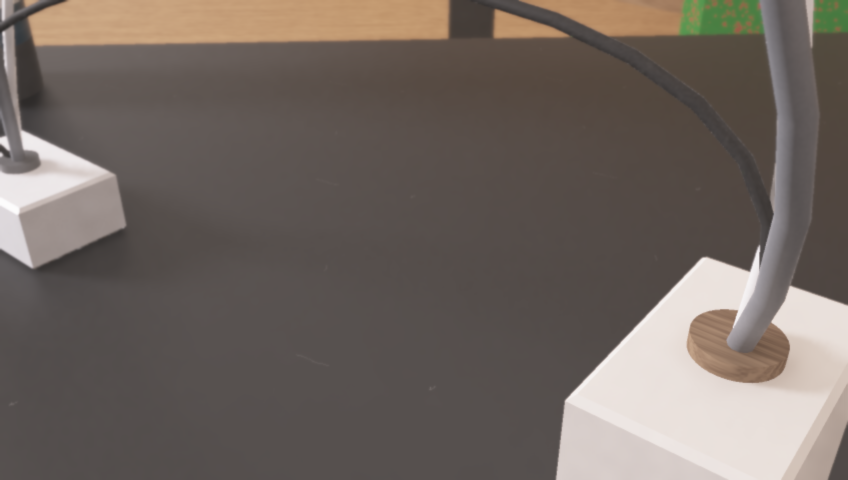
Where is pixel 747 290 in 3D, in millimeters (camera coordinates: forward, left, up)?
(215, -82, -13)

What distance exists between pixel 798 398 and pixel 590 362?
0.17 meters

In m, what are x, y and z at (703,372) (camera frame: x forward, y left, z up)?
(0.218, -0.072, -0.034)

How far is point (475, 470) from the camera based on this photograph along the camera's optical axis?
1.046 ft

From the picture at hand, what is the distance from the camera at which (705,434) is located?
198mm

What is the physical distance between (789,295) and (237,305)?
0.26 meters

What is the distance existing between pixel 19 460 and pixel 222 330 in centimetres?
10.2

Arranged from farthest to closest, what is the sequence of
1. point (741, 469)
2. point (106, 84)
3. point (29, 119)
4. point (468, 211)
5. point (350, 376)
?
point (106, 84) > point (29, 119) > point (468, 211) > point (350, 376) > point (741, 469)

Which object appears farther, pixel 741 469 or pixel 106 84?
pixel 106 84

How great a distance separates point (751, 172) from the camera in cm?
20.2

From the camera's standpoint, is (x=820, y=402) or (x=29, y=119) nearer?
(x=820, y=402)

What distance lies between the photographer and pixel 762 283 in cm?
18.9

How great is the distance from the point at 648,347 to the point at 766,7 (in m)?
0.11

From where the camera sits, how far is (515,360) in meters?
0.38

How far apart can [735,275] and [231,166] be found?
36.3 centimetres

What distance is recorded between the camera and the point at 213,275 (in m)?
0.43

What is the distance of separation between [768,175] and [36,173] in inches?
16.94

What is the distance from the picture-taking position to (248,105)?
0.63m

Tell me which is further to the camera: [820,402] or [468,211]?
[468,211]

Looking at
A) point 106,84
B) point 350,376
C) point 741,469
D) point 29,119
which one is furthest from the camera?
point 106,84

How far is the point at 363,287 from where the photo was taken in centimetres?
42.4

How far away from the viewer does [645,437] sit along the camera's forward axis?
0.20m

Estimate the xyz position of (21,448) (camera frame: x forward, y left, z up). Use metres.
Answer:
(0.328, 0.156, -0.081)
